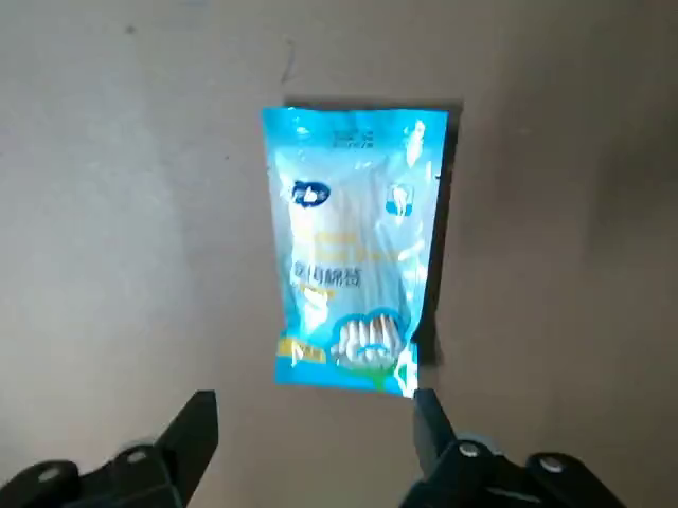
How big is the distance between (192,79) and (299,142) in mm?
65

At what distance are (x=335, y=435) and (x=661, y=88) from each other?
0.288 meters

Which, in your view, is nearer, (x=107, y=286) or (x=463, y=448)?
(x=463, y=448)

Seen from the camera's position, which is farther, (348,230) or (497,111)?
(348,230)

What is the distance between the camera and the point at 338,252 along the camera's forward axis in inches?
9.42

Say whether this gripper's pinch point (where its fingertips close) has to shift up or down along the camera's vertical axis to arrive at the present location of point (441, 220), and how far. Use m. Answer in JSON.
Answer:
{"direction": "up", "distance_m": 0.074}

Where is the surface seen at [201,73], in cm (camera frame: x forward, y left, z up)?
(21.2, 7.2, 9.5)

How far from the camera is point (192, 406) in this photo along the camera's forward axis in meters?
0.128

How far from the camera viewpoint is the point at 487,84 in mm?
193

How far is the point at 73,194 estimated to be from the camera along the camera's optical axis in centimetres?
25.5

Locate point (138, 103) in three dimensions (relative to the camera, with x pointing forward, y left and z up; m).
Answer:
(0.224, 0.111, 0.084)

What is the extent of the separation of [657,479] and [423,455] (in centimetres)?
26.4

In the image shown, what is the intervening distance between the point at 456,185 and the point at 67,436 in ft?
1.289

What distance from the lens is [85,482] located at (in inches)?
3.93

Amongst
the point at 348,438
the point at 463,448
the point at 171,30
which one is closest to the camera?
the point at 463,448

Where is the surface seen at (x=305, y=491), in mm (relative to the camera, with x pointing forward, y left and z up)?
(345, 29, -200)

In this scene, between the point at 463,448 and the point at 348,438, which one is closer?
the point at 463,448

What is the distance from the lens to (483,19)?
18.2 centimetres

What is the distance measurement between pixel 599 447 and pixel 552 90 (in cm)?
23.8

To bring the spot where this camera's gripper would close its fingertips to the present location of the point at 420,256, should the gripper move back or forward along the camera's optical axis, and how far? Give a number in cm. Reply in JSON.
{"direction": "forward", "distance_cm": 7.6}

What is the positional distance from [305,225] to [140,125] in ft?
0.355

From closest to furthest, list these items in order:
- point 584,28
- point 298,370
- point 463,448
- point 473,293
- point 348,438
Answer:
point 463,448 → point 584,28 → point 473,293 → point 298,370 → point 348,438

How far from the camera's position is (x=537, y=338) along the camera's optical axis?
24.8 cm

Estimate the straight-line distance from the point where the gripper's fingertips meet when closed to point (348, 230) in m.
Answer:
0.105

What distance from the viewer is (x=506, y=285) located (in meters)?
0.236

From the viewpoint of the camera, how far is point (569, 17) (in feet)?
0.582

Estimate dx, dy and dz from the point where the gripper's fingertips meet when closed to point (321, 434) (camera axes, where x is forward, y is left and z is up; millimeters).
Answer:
(157, 6, -82)
